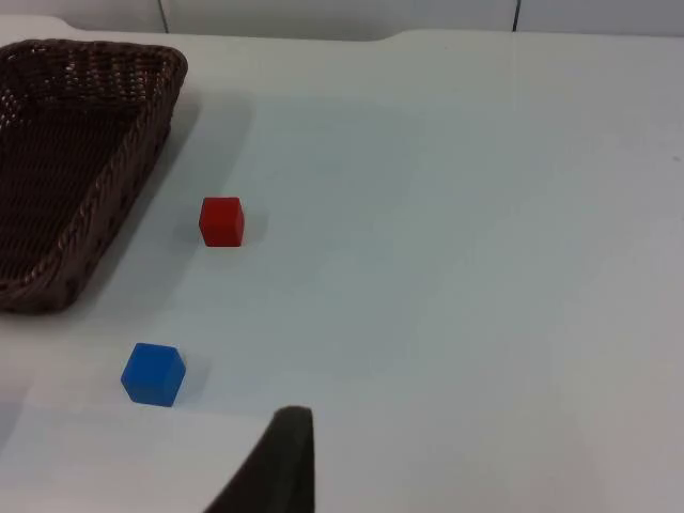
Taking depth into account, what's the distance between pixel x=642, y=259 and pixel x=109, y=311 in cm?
around 41.3 cm
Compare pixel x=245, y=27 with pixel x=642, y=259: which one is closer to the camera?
pixel x=642, y=259
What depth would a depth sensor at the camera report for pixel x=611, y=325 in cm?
around 47.2 cm
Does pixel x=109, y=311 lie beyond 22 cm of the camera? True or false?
true
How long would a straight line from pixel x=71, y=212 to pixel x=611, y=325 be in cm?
around 43.8 cm
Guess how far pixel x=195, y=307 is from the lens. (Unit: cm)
around 49.6 cm
